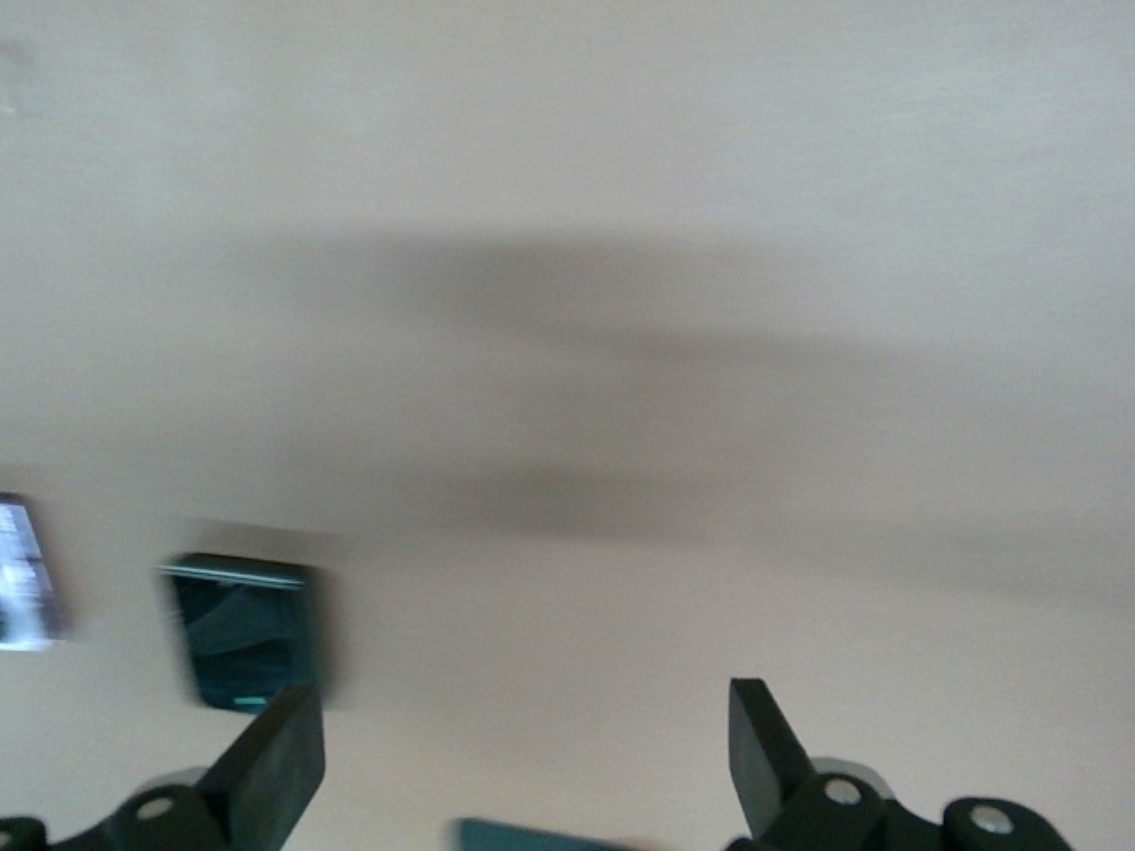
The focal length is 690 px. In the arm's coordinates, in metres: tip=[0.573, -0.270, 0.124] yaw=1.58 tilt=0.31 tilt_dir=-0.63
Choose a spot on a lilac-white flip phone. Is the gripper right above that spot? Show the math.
Lilac-white flip phone: pixel (25, 577)
Spot straight below the gripper: (606, 478)
Offset right in the image ≈ -0.307 m
Offset up in the image ≈ -0.071 m
Image right, in the arm's axes = (cos(yaw), sin(yaw)) = (cos(1.58), sin(1.58)) = (-0.009, 1.000)
Image up, in the arm's axes = (-sin(yaw), cos(yaw)) = (-1.000, -0.009)
Move = offset right · image right + offset up · image up = -0.307 · (-0.009, 1.000) + (-0.071) · (-1.000, -0.009) = (0.074, -0.306) m
Goal = tip + move = (0.573, -0.270) + (0.074, -0.306) = (0.647, -0.576) m
Distance to move = √(0.074² + (-0.306)²) = 0.315 m
Lined up (within 0.02 m)? 0.315 ≥ 0.02, so no
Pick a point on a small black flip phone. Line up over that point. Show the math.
Small black flip phone: pixel (249, 632)
Spot straight below the gripper: (606, 478)
Offset right in the image ≈ -0.178 m
Offset up in the image ≈ -0.088 m
Image right, in the arm's axes = (cos(yaw), sin(yaw)) = (cos(1.58), sin(1.58)) = (-0.009, 1.000)
Image up, in the arm's axes = (-sin(yaw), cos(yaw)) = (-1.000, -0.009)
Move = offset right · image right + offset up · image up = -0.178 · (-0.009, 1.000) + (-0.088) · (-1.000, -0.009) = (0.090, -0.177) m
Goal = tip + move = (0.573, -0.270) + (0.090, -0.177) = (0.663, -0.447) m
Distance to move = √(0.090² + (-0.177)²) = 0.199 m
Already lined up (within 0.02 m)? 0.199 ≥ 0.02, so no
